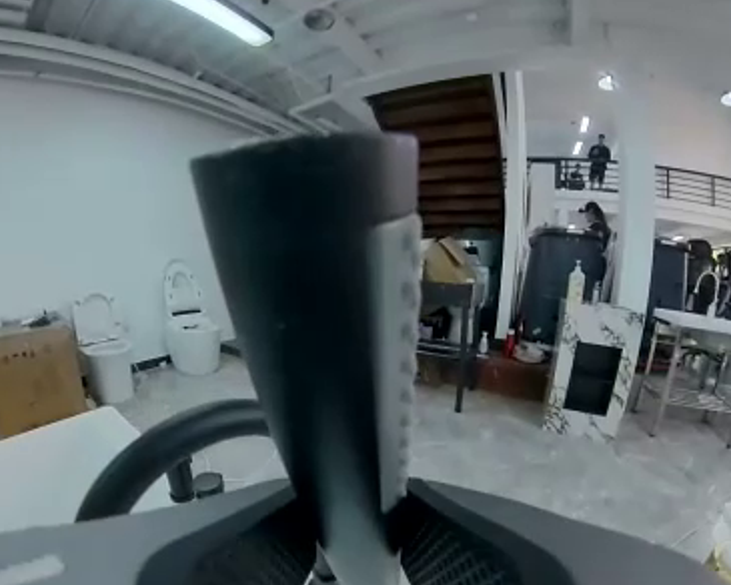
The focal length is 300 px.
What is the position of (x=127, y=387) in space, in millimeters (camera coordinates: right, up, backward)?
(-1784, -657, -1839)

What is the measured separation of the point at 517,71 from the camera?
2.187 metres

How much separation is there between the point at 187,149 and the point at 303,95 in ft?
4.479

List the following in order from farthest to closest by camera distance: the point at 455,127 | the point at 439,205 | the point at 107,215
the point at 439,205, the point at 455,127, the point at 107,215

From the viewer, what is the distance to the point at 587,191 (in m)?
6.434

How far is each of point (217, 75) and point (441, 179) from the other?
280.7 cm

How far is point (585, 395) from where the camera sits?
152.2 centimetres

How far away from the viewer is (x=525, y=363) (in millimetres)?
2125

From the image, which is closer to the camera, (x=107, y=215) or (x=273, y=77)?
(x=107, y=215)

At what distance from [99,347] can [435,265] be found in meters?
2.673

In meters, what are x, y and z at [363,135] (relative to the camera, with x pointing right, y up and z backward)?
(0.000, 0.023, -0.043)

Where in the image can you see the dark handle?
(317,315)

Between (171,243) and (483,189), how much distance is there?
361.1cm

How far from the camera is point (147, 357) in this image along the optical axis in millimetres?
2457

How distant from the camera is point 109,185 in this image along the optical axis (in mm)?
2102

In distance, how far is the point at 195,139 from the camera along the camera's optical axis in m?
2.786

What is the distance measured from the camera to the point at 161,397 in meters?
1.933

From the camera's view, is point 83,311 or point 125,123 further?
point 125,123
